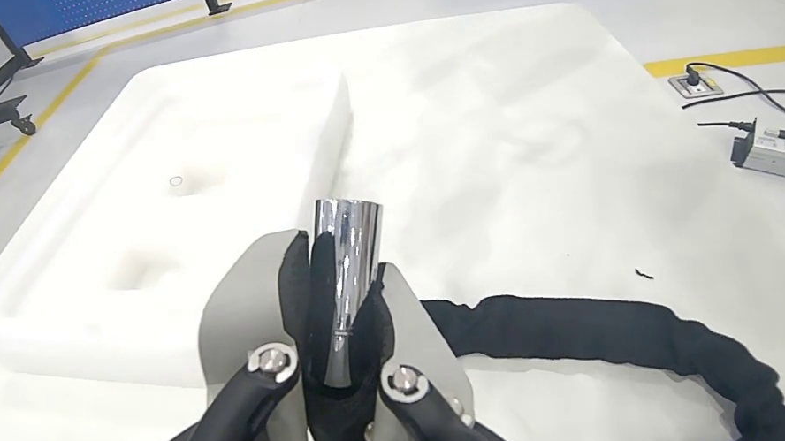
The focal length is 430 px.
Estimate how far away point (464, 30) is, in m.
0.503
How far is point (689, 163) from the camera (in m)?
0.297
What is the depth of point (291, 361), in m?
0.086
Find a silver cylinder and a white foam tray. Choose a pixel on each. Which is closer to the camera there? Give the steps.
Silver cylinder: at (348, 226), depth ~ 11.6 cm
White foam tray: at (120, 268), depth ~ 28.4 cm
Compare the depths: 11.6 < 28.4
Closer: silver cylinder
